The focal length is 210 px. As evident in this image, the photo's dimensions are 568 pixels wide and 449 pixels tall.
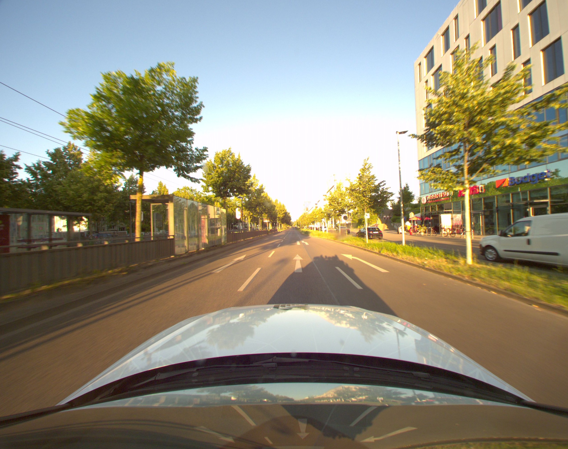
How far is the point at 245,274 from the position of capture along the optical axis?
23.4 ft

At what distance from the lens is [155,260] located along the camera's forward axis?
799 centimetres

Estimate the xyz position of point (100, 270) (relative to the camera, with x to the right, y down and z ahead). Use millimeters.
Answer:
(-4558, 1140, 5179)

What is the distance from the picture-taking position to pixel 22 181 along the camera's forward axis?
25.6 metres

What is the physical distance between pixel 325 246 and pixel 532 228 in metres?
11.4

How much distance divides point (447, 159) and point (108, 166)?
12.7 meters

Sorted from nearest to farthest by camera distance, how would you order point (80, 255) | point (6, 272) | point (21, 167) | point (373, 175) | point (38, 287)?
point (6, 272) < point (38, 287) < point (80, 255) < point (373, 175) < point (21, 167)

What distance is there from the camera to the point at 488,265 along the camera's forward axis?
7239mm

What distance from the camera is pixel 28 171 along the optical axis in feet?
86.1

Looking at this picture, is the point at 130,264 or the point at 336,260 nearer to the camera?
the point at 130,264

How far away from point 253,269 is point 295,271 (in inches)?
63.1

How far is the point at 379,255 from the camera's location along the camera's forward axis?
11.3 m

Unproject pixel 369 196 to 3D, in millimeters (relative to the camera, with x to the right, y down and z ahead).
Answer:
(6728, -2182, 17535)

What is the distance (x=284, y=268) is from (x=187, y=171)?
5.65 meters

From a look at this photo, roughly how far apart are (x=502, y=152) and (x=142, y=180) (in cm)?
1228

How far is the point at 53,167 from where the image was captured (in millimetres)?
26746

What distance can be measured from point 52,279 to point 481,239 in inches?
552

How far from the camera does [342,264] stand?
8.85 meters

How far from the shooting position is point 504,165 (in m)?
6.68

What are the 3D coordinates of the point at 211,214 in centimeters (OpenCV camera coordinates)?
(-496, -56, 1379)

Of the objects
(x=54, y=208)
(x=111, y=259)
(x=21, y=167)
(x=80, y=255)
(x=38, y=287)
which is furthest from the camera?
(x=54, y=208)

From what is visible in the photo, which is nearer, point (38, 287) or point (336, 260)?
point (38, 287)

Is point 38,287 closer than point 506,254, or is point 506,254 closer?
point 38,287
